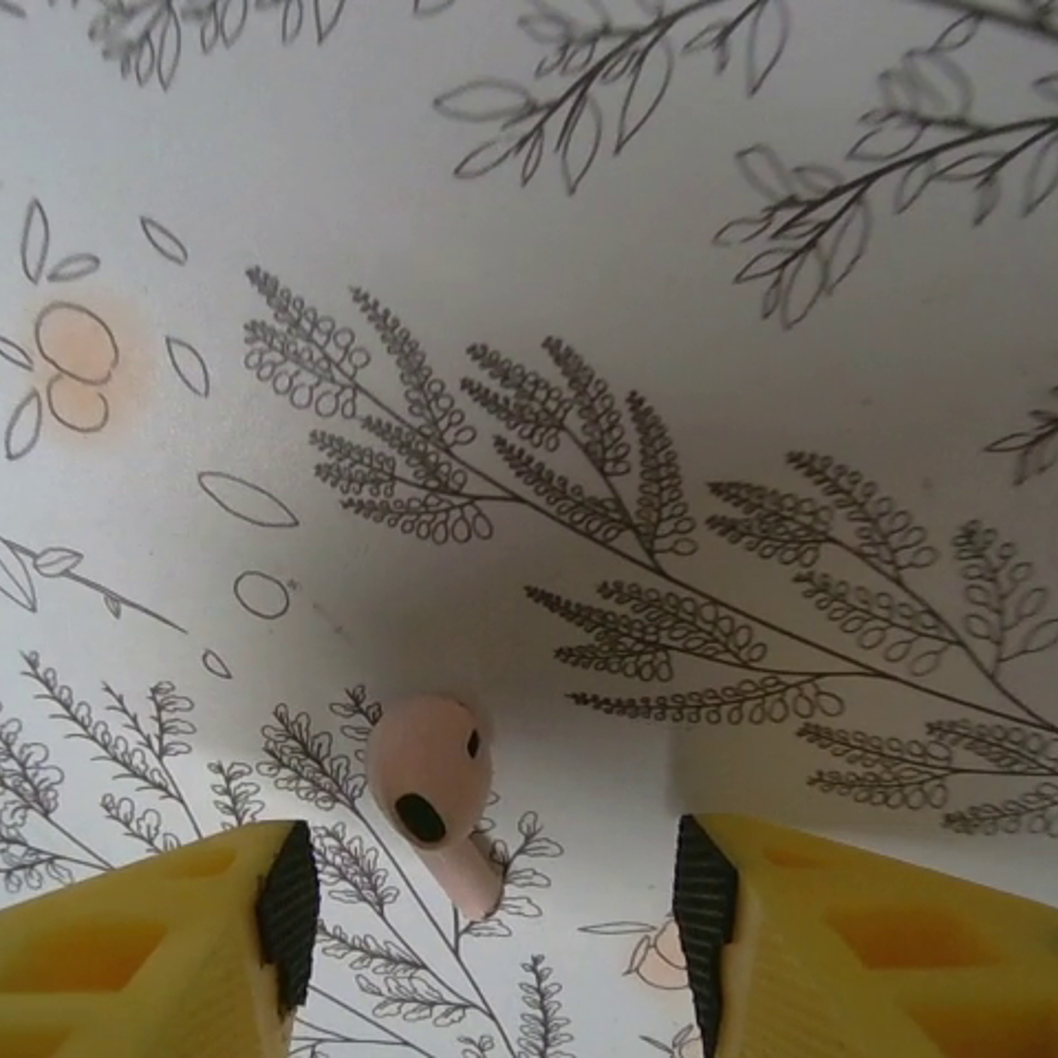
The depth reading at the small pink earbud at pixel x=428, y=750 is 9.3 centimetres.
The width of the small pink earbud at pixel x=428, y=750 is 1.1 centimetres.
